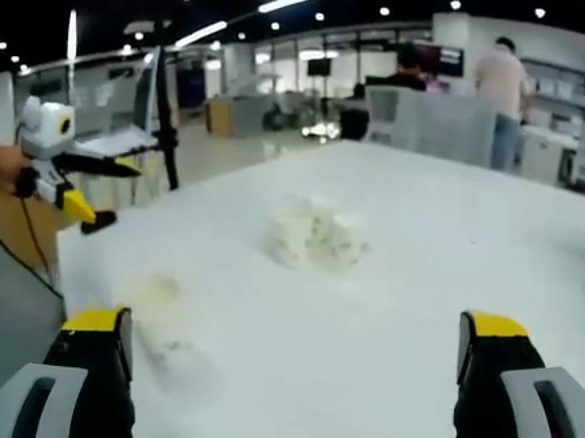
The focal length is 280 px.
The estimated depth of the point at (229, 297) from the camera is 0.4 m.
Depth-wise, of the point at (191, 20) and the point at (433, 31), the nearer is the point at (433, 31).
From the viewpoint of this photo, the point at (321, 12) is 4.8 m away.
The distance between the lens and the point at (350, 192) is 0.7 m.
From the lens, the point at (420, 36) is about 4.2 m away.
